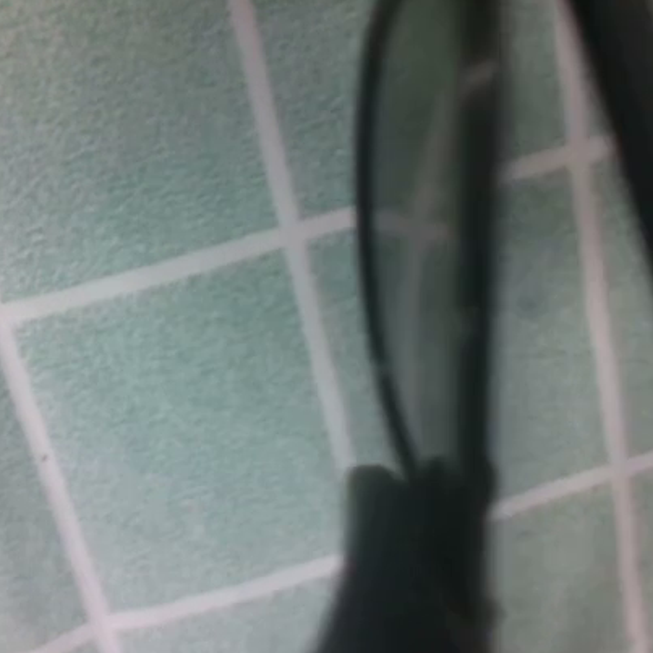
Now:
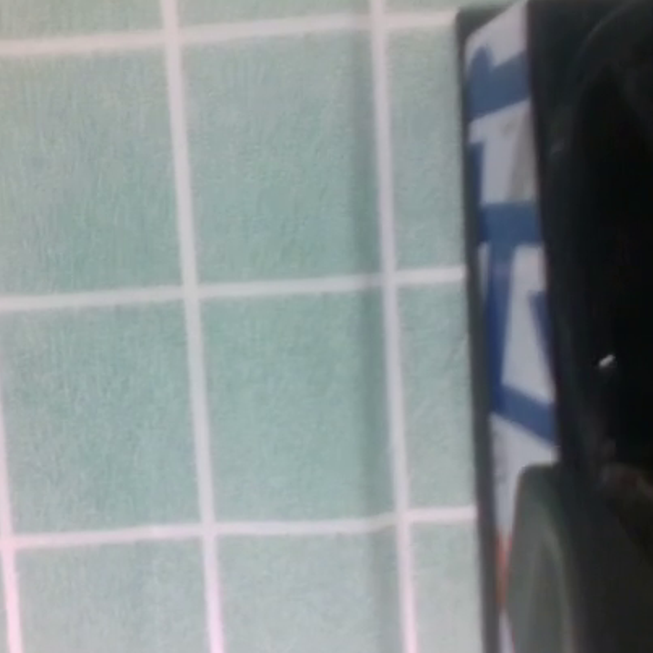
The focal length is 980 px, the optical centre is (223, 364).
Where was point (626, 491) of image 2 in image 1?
on the gripper
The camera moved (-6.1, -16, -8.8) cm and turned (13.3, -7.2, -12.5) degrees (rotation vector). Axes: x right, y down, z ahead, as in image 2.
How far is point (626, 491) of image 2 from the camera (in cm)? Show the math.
In image 1: it moves with the camera, so can't triangulate
Estimated depth ≈ 10.7 cm
